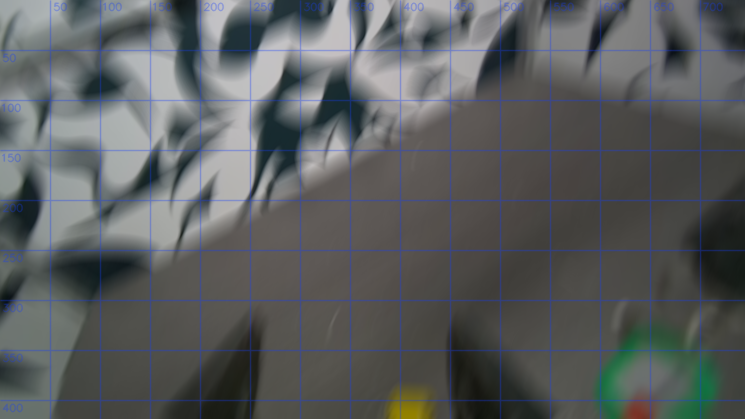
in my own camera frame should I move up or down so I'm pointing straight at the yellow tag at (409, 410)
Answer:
down
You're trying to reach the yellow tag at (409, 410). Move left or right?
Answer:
right
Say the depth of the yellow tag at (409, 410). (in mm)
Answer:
314
